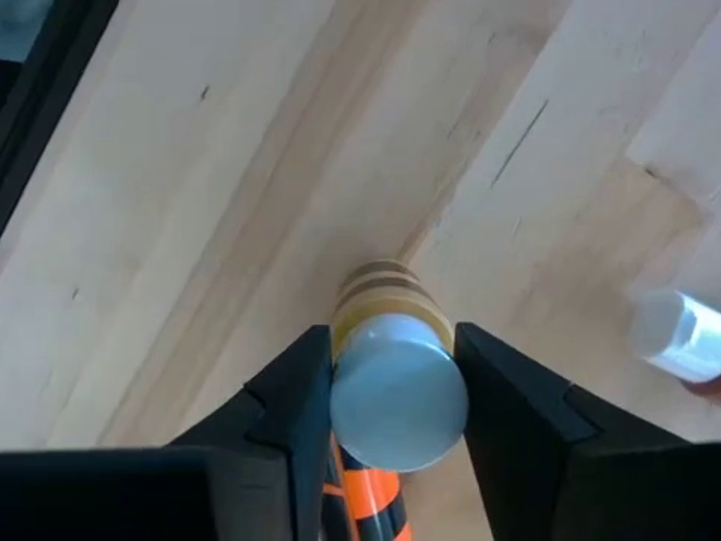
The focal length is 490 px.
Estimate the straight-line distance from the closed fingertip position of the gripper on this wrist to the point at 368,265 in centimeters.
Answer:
7.7

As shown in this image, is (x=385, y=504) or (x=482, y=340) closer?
(x=482, y=340)

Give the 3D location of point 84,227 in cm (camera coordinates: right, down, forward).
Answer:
(-10.6, -1.7, 18.6)

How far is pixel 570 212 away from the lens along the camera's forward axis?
0.184 metres

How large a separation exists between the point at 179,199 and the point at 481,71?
0.122m

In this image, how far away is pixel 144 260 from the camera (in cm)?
18.8

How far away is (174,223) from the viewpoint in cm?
18.6

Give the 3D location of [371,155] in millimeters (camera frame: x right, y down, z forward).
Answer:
(4, -43, 182)

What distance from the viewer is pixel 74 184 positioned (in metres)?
0.184

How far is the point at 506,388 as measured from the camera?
76mm

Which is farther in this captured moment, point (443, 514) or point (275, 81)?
point (443, 514)

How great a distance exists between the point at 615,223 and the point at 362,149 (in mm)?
99

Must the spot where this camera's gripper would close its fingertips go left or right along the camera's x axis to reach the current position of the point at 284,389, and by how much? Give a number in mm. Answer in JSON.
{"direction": "left", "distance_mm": 21}

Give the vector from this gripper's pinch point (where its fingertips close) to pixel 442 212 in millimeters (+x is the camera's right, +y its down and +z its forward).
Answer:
(21, -39, 75)

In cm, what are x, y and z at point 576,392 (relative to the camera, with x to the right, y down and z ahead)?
(3.2, 1.8, 7.2)

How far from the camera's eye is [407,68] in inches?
6.97

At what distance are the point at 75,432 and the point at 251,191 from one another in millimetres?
123

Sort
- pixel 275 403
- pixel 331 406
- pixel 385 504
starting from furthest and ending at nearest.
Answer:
pixel 385 504 → pixel 331 406 → pixel 275 403

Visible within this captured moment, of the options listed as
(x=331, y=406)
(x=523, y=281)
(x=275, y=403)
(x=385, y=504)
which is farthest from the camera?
(x=523, y=281)

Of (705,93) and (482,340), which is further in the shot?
(705,93)

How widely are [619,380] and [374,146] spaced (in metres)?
0.132

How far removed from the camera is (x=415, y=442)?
0.295 feet

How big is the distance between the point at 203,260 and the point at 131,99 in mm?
65

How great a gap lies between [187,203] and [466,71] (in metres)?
0.115

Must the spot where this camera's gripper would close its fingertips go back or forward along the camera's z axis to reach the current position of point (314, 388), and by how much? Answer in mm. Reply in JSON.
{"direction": "back", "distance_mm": 31}

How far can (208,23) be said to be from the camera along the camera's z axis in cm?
17.6

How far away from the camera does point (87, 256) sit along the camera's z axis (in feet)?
0.616
